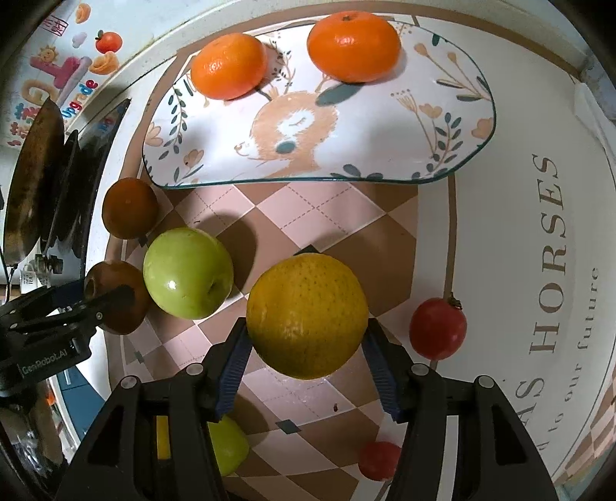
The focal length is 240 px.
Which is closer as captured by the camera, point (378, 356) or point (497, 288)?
point (378, 356)

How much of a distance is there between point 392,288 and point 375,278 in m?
0.011

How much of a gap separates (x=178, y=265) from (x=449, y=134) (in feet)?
0.558

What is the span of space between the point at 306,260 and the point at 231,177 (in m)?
0.073

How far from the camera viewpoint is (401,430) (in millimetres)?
117

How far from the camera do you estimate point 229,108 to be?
0.160 metres

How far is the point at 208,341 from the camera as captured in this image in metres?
0.159

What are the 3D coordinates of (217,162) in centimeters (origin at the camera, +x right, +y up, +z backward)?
(-6.5, 7.3, -15.4)

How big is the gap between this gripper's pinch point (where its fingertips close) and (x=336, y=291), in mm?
47

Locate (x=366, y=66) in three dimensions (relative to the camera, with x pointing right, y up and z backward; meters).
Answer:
(0.036, 0.117, -0.104)

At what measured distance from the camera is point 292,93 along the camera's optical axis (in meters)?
0.145

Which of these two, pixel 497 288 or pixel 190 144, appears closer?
pixel 497 288

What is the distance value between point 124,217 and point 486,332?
26.4cm

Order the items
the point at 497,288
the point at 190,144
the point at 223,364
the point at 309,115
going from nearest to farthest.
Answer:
the point at 223,364
the point at 497,288
the point at 309,115
the point at 190,144

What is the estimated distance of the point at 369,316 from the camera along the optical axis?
0.424 ft

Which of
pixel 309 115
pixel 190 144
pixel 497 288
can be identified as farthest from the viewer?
pixel 190 144

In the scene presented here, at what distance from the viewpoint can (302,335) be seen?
0.087 metres

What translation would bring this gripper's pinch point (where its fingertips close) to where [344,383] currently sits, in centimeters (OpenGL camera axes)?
(2.2, -3.7, -0.1)

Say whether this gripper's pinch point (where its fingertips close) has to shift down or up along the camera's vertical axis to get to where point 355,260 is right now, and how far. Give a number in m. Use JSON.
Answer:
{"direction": "up", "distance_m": 0.038}

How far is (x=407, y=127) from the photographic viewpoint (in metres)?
0.120

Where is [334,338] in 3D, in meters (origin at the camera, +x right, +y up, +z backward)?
(0.011, -0.029, -0.088)

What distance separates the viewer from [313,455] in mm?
131

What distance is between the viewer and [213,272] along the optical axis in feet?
0.401

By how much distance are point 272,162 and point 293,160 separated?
13 millimetres

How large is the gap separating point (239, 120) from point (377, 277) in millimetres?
152

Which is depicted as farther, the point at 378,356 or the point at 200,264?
the point at 200,264

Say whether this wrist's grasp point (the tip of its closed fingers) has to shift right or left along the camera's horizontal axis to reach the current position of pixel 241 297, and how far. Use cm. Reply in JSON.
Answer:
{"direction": "left", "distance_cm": 4.4}
